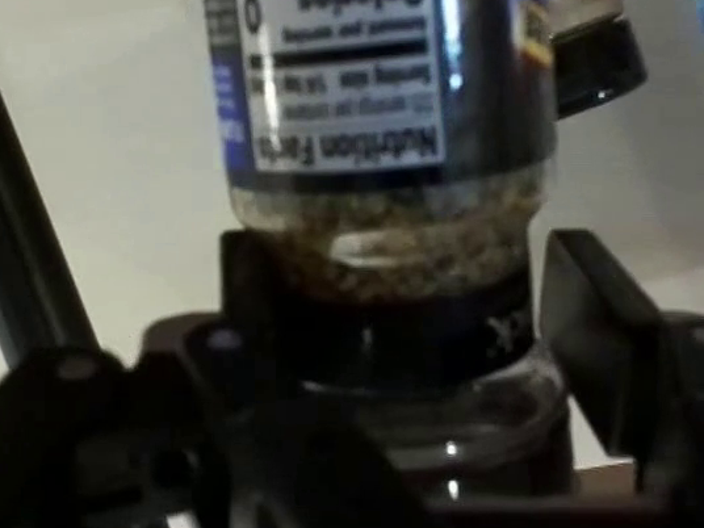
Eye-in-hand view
Quick one: point (355, 11) nearer the lens than point (557, 397)?

yep

Quick one: point (78, 339) nearer the lens than point (389, 153)?

nope

Quick one: the small bottle @ (340, 17) nearer the lens than point (109, 242)?

yep

Quick one: point (255, 524) nearer the lens than point (371, 133)?

yep

What is the true 3D distance from the small bottle @ (340, 17) to point (371, 133)? I need it in millimeters. No need to be exact. Answer in a sentence.

I get 16mm.

